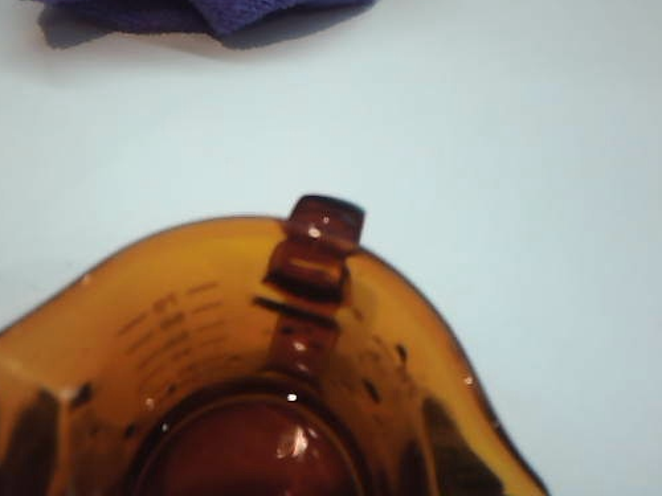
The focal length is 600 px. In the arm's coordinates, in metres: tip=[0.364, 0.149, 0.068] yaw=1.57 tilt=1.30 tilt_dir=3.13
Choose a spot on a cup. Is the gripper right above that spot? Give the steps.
Cup: pixel (249, 390)
Spot straight below the gripper: (241, 467)
Offset right in the picture ≈ 0.000 m
Offset up in the picture ≈ 0.014 m
Picture right, in the arm's axes = (cos(yaw), sin(yaw)) = (cos(1.57), sin(1.57)) = (0.001, 1.000)
Picture up, in the arm's axes = (-sin(yaw), cos(yaw)) = (-1.000, 0.001)
Move = offset right × picture right + offset up × picture up = 0.000 × (0.001, 1.000) + 0.014 × (-1.000, 0.001) = (-0.014, 0.000) m
Goal = tip + move = (0.364, 0.149) + (-0.014, 0.000) = (0.350, 0.149) m
Distance to move = √((-0.014)² + 0.000²) = 0.014 m
Lined up (within 0.02 m)? 0.014 < 0.02, so yes
